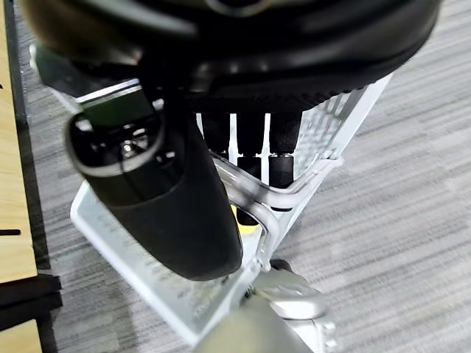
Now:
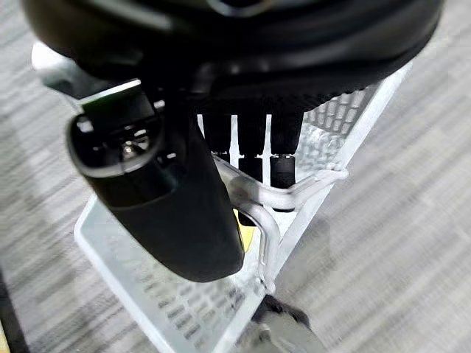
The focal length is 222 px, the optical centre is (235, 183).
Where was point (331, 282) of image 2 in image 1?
[331, 229]
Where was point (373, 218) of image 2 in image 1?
[392, 185]
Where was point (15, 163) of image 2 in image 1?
hidden
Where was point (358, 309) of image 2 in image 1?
[348, 257]
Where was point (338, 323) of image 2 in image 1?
[326, 264]
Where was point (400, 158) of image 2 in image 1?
[440, 136]
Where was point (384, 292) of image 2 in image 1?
[377, 251]
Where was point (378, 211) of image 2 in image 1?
[399, 179]
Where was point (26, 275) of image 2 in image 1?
[54, 147]
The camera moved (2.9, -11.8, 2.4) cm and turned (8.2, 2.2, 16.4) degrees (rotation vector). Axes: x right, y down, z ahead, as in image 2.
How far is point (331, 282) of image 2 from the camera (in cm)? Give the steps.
Match in image 1: (331, 229)
Lens distortion: small
Without the rotation = (331, 229) rotated by (-8.2, -2.2, -16.4) degrees = (338, 233)
Shift in y = 233 − 282 = -49 px
Pixels from centre = 233 − 183 = 50 px
Depth = (focal length × move down − pixels from centre × move ahead) / shift = (222 × (-11.8) − 50 × 2.4) / (-49) = (-2619.6 − 120) / (-49) = -2739.6 / (-49) = 55.9 cm
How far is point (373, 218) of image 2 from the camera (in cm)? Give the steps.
Match in image 1: (392, 185)
Lens distortion: small
Without the rotation = (392, 185) rotated by (-8.2, -2.2, -16.4) degrees = (378, 174)
Shift in y = 174 − 218 = -44 px
Pixels from centre = 174 − 183 = -9 px
Depth = (focal length × move down − pixels from centre × move ahead) / shift = (222 × (-11.8) − (-9) × 2.4) / (-44) = (-2619.6 − (-21.6)) / (-44) = -2598 / (-44) = 59.0 cm
